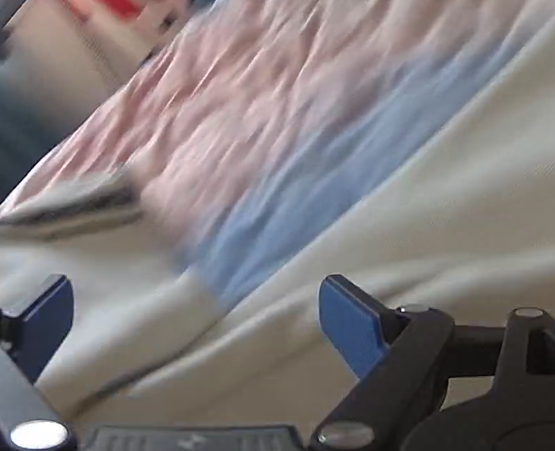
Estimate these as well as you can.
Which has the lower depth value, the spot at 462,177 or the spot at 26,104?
The spot at 462,177.

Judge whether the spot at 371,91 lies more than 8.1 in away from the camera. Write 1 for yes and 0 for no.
1

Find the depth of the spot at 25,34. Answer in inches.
Around 62.8 in.

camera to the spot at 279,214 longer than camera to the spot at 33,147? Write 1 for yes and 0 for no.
0

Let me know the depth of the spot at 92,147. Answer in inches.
Around 23.6 in.

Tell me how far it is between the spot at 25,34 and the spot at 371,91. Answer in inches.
Around 66.1 in.

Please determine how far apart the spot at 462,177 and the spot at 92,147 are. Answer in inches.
Around 19.3 in.

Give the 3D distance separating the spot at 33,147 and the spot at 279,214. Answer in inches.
Around 67.4 in.

